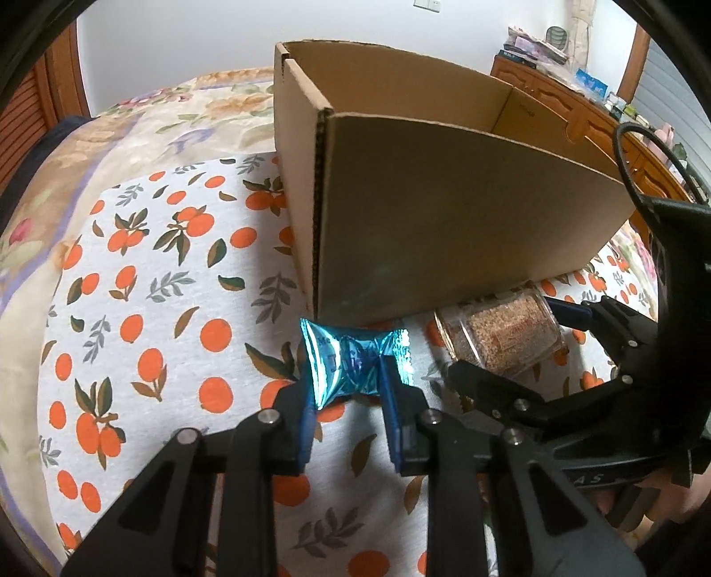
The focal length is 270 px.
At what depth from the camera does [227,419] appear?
0.122m

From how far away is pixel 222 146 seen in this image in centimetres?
31.7

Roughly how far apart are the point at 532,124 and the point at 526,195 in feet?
0.930

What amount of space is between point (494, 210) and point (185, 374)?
0.175 m

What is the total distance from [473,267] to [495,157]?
71 mm

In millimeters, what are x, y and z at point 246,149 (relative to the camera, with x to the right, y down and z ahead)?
(-147, -201, 318)

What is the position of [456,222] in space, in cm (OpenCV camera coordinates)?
(3.9, -2.7, 9.4)

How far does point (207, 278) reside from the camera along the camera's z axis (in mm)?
167

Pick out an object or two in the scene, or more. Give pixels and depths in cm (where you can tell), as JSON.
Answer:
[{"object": "cardboard box", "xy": [444, 231], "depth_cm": 9.8}, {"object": "shiny blue candy wrapper", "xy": [350, 360], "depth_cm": 11.9}, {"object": "floral bedspread", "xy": [133, 124]}]

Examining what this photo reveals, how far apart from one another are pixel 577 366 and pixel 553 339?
0.054m

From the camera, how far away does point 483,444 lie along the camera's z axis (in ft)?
0.220

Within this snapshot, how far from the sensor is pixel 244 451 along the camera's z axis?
61 mm

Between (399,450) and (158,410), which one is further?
(158,410)

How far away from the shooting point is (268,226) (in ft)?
0.655

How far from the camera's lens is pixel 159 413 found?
0.376 feet

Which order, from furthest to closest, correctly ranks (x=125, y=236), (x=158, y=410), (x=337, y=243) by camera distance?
(x=125, y=236) → (x=158, y=410) → (x=337, y=243)

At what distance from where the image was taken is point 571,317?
0.479 feet

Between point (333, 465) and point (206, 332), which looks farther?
point (206, 332)
